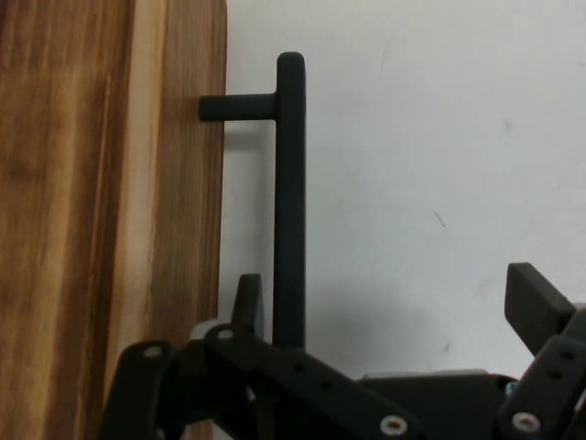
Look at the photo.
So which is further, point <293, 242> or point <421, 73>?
point <421, 73>
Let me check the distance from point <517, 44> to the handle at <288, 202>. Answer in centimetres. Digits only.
18.7
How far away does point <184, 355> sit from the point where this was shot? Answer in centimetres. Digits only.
14.0
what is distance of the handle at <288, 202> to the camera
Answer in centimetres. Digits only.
26.1
